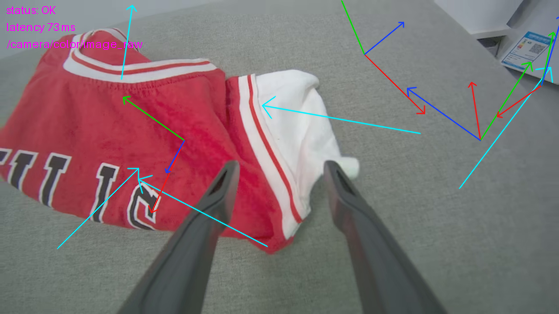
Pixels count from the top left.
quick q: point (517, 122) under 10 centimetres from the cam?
no
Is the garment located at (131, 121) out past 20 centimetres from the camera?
no
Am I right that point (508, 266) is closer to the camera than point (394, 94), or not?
yes
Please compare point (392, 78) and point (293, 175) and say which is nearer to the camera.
point (293, 175)
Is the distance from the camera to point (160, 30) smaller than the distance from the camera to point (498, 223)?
no
